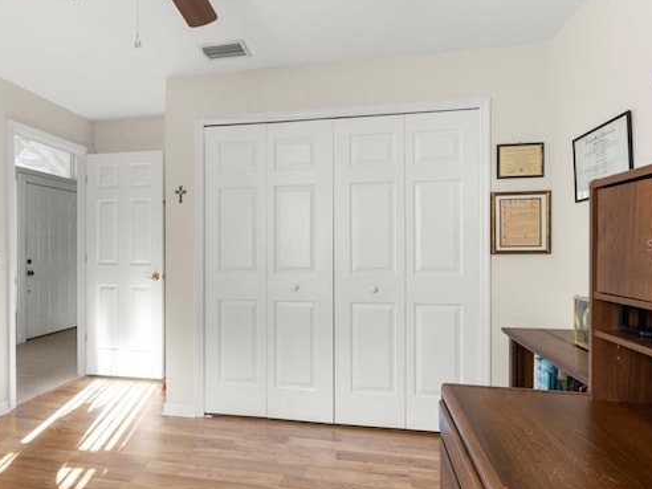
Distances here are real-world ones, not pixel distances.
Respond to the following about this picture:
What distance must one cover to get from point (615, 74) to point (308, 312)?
206 cm

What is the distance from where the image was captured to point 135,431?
8.43 feet

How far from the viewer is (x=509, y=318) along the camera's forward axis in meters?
2.66

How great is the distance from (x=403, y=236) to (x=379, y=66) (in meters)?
1.14

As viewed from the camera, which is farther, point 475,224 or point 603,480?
point 475,224

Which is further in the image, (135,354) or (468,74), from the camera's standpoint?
(135,354)

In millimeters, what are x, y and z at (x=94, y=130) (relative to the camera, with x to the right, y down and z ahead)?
(-2312, -1139, 3844)

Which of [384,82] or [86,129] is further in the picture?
[86,129]

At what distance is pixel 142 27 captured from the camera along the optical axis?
2223 mm

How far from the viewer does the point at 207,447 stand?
7.88 ft

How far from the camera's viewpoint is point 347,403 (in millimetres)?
2768

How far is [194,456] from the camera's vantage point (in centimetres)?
228

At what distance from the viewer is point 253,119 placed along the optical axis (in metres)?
2.84

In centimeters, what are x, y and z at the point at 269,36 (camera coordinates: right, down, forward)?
(-34, -124, 239)

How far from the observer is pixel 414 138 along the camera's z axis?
2.72 metres

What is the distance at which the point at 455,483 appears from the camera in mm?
1133

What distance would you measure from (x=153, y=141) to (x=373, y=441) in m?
3.23

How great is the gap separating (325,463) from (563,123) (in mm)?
2352

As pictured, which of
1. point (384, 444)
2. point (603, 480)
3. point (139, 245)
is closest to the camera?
point (603, 480)

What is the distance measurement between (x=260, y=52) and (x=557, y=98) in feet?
5.95

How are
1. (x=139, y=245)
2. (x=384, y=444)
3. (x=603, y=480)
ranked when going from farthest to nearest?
(x=139, y=245)
(x=384, y=444)
(x=603, y=480)

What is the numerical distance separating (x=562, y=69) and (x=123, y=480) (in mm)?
3293

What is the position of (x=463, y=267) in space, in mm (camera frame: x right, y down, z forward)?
(864, 143, 2679)
